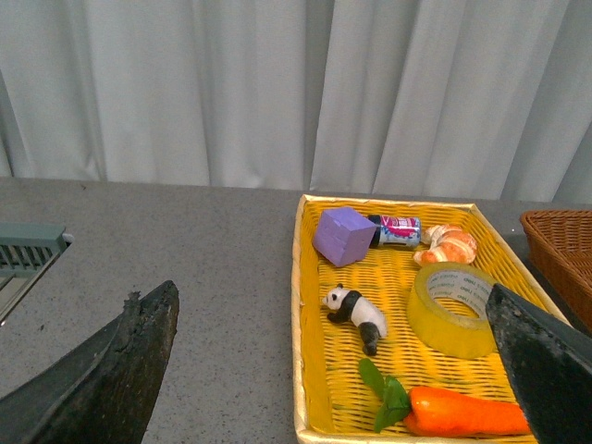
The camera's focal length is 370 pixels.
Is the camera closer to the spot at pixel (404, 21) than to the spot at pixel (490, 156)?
yes
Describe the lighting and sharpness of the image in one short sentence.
The scene is evenly lit and mostly sharp, with no harsh shadows.
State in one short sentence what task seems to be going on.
A gripper with open fingers seems to be getting ready to pick up or sort the assorted items in a yellow tray.
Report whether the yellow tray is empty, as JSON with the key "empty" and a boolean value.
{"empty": false}
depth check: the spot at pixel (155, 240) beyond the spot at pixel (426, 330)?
yes
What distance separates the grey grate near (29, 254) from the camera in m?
about 0.580 meters
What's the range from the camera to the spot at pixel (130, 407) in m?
about 0.076 meters
